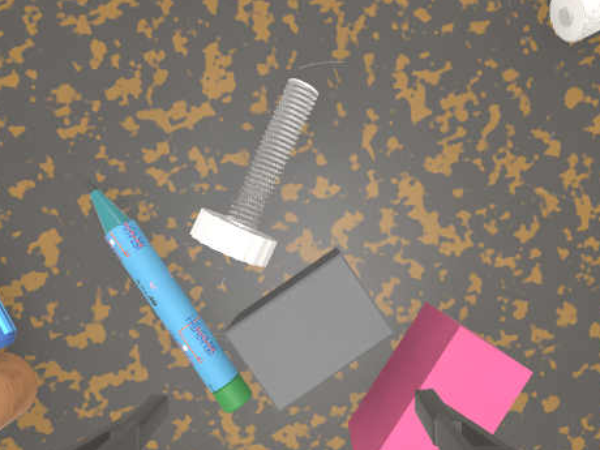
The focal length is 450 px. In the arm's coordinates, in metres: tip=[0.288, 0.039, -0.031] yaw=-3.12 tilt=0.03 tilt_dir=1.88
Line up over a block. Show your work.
Block: pixel (308, 329)
Spot straight below the gripper: (295, 368)
Error right in the image ≈ 0.005 m
Error up in the image ≈ 0.018 m
Image right, in the arm's axes = (cos(yaw), sin(yaw)) = (cos(-3.12), sin(-3.12)) = (-1.000, -0.022)
Image up, in the arm's axes = (-sin(yaw), cos(yaw)) = (0.022, -1.000)
Move = error right * image right + error up * image up = 0.005 * (-1.000, -0.022) + 0.018 * (0.022, -1.000) = (-0.005, -0.018) m
New position = tip + move = (0.288, 0.039) + (-0.005, -0.018) = (0.283, 0.021) m
Distance to move = sqrt((-0.005)^2 + (-0.018)^2) = 0.019 m
Lined up before moving (within 0.02 m)? 0.019 < 0.02, so yes
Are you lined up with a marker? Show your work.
Marker: pixel (171, 304)
Spot straight below the gripper: (295, 368)
Error right in the image ≈ -0.059 m
Error up in the image ≈ 0.024 m
Image right, in the arm's axes = (cos(yaw), sin(yaw)) = (cos(-3.12), sin(-3.12)) = (-1.000, -0.022)
Image up, in the arm's axes = (-sin(yaw), cos(yaw)) = (0.022, -1.000)
Move = error right * image right + error up * image up = -0.059 * (-1.000, -0.022) + 0.024 * (0.022, -1.000) = (0.060, -0.023) m
New position = tip + move = (0.288, 0.039) + (0.060, -0.023) = (0.348, 0.016) m
Distance to move = sqrt(0.060^2 + (-0.023)^2) = 0.064 m
Lined up (within 0.02 m)? 0.064 >= 0.02, so no
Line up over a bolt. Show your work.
Bolt: pixel (258, 183)
Spot straight below the gripper: (295, 368)
Error right in the image ≈ -0.016 m
Error up in the image ≈ 0.081 m
Image right, in the arm's axes = (cos(yaw), sin(yaw)) = (cos(-3.12), sin(-3.12)) = (-1.000, -0.022)
Image up, in the arm's axes = (-sin(yaw), cos(yaw)) = (0.022, -1.000)
Move = error right * image right + error up * image up = -0.016 * (-1.000, -0.022) + 0.081 * (0.022, -1.000) = (0.018, -0.081) m
New position = tip + move = (0.288, 0.039) + (0.018, -0.081) = (0.306, -0.042) m
Distance to move = sqrt(0.018^2 + (-0.081)^2) = 0.083 m
Lined up before moving (within 0.02 m)? 0.083 >= 0.02, so no
